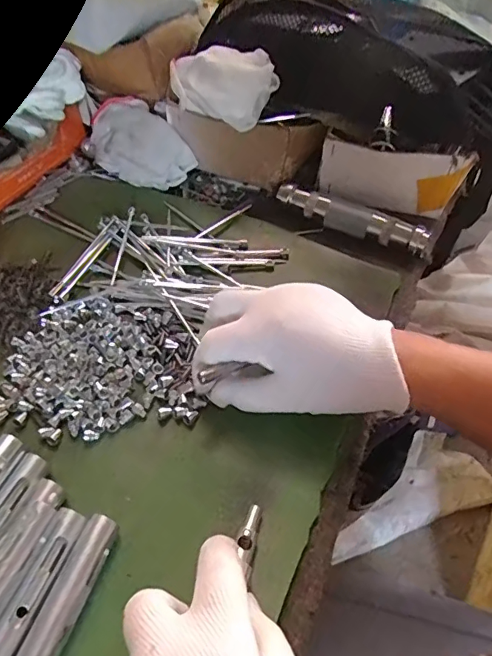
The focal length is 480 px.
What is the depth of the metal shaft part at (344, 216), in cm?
43.3
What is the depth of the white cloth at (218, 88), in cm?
44.0
